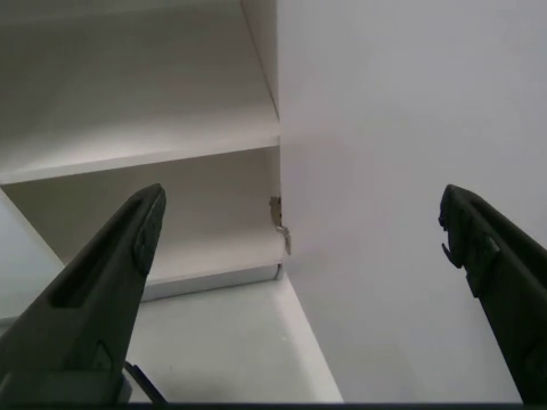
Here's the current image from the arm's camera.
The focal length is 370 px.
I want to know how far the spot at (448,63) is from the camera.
0.175 m
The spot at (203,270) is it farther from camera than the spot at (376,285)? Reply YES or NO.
YES
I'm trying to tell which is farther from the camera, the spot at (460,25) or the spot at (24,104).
the spot at (24,104)
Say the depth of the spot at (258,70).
0.587 m
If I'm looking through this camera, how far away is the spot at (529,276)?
0.080 m
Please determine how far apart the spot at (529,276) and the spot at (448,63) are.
0.129 m
